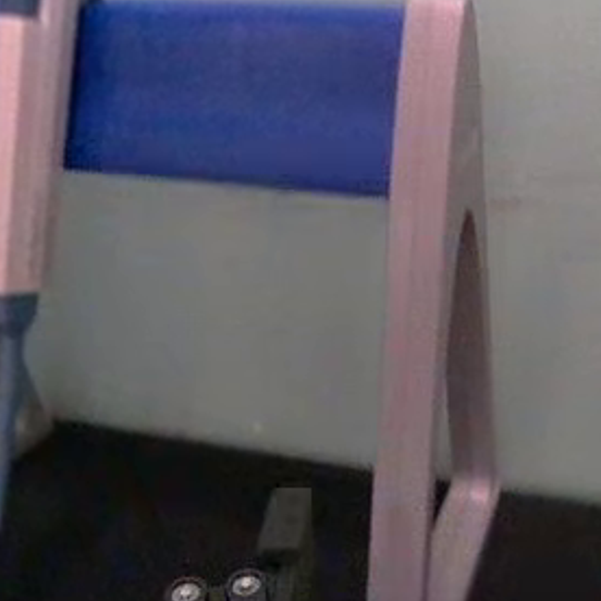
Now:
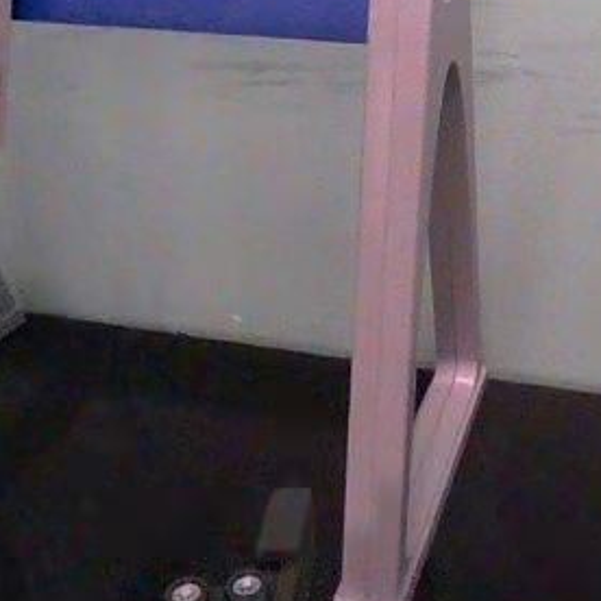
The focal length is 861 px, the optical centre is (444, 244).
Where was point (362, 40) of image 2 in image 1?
[385, 192]
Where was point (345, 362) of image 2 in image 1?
[366, 472]
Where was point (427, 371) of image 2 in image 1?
[444, 483]
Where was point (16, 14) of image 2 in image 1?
[67, 164]
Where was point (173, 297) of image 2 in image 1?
[198, 408]
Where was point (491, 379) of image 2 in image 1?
[504, 493]
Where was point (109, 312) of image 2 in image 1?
[137, 422]
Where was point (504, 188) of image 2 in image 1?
[517, 310]
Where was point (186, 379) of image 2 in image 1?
[209, 492]
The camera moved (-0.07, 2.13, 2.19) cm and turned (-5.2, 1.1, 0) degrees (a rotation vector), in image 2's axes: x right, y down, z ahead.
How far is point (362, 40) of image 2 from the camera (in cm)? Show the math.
Same point in image 1: (385, 192)
Lens distortion: small
Without the rotation = (385, 192) rotated by (5.2, -1.1, 0) degrees = (368, 113)
Parallax in y = 113 - 40 = 73 px
Pixels from centre = 113 - 244 = -131 px
Depth = (focal length * move down - pixels from centre * move ahead) / parallax = (861 * 2.13 - (-131) * 2.19) / 73 = (1833.93 - (-286.89)) / 73 = 2120.82 / 73 = 29.1 cm
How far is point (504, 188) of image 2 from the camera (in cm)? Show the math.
Same point in image 1: (517, 310)
Lens distortion: small
Without the rotation = (517, 310) rotated by (5.2, -1.1, 0) degrees = (500, 232)
Parallax in y = 232 - 188 = 44 px
Pixels from centre = 232 - 244 = -12 px
Depth = (focal length * move down - pixels from centre * move ahead) / parallax = (861 * 2.13 - (-12) * 2.19) / 44 = (1833.93 - (-26.28)) / 44 = 1860.21 / 44 = 42.3 cm
